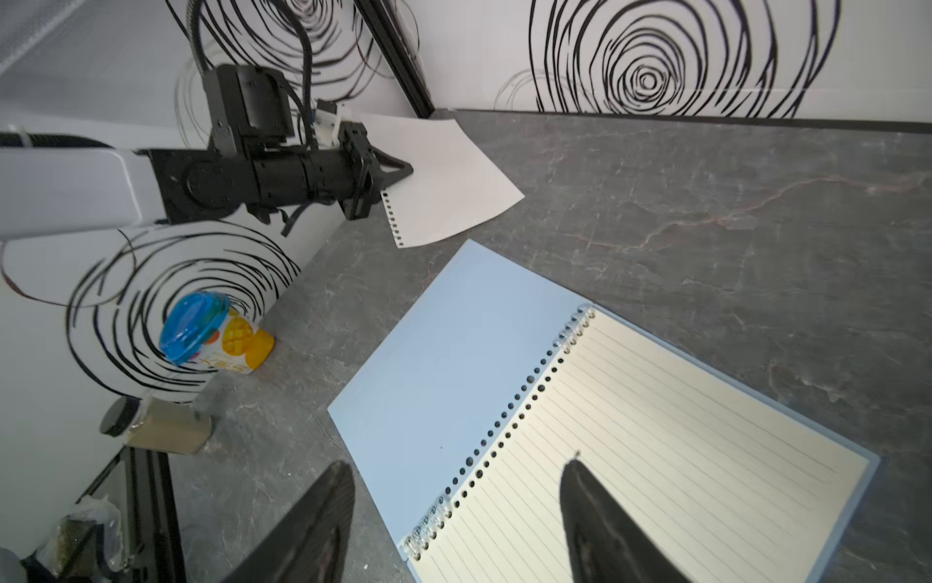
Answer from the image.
Query: Tell me: left or right, which way does the blue notebook at (422,418) have to move in this photo to be in line with the gripper? Return JSON.
Result: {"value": "right"}
Query: Can you tell me which way the gripper should slide sideways to line up with the cream lined page at (729,482)? Return JSON.
Result: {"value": "right"}
Query: Looking at the cream lined page at (729,482), would the blue notebook at (422,418) have to come closer to the camera or go farther from it to end up there? Return JSON.
Result: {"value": "closer"}
